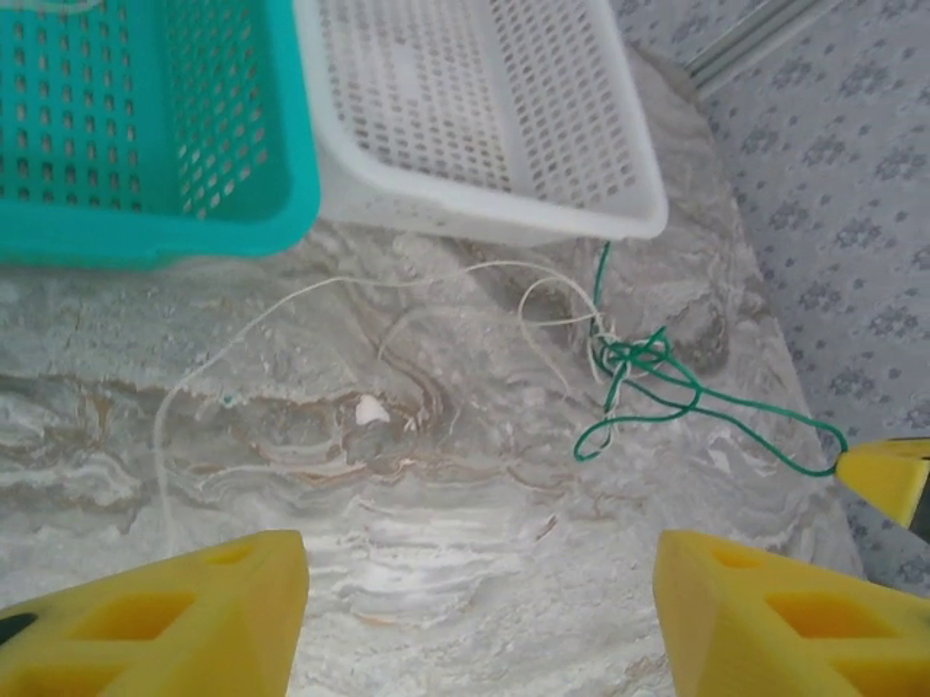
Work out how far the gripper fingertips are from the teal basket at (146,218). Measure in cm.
Around 16.3 centimetres
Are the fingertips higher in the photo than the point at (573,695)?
Yes
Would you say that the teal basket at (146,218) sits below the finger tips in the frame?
No
